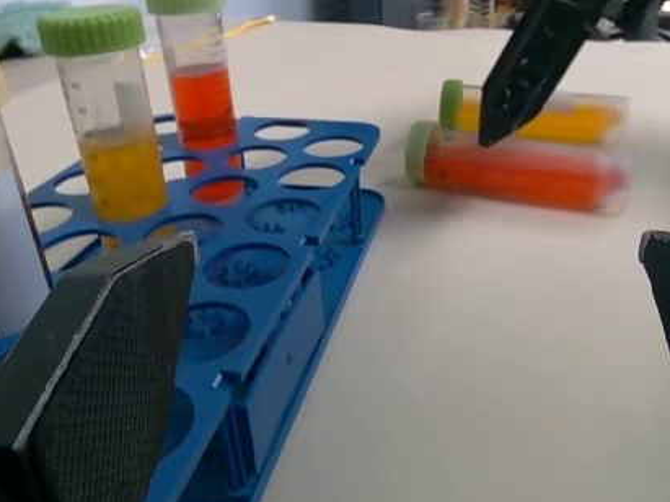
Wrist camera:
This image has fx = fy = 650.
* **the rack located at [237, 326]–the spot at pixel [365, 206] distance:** 6 in
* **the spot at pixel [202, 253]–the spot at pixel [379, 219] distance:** 5 in
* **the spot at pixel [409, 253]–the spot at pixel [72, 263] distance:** 6 in
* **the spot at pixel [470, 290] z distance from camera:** 11 in
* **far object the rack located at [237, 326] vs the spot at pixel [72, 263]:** The spot at pixel [72, 263]
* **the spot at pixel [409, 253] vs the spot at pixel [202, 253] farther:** The spot at pixel [409, 253]
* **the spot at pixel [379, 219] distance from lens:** 13 in
